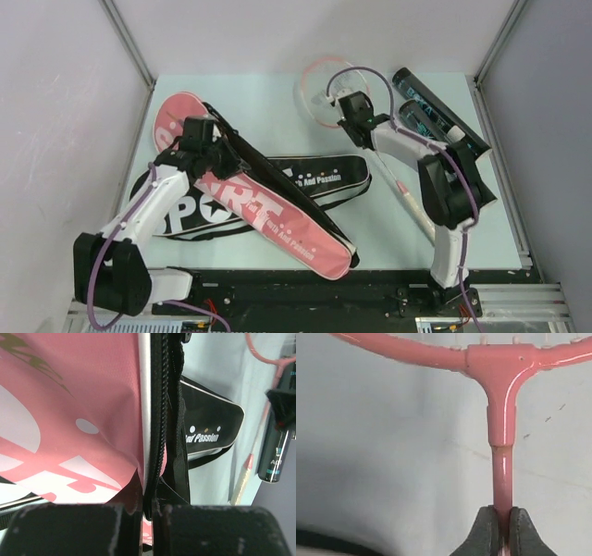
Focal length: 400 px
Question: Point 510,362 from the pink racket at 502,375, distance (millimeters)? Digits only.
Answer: 4

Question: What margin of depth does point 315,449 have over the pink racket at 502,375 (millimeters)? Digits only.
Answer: 66

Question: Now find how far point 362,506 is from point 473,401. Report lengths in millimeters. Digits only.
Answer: 73

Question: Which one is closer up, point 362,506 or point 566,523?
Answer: point 362,506

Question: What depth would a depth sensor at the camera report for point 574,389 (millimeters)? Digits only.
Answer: 217

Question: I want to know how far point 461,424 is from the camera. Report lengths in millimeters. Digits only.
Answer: 201

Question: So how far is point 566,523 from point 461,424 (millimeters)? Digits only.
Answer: 91

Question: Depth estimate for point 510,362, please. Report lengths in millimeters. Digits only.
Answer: 116

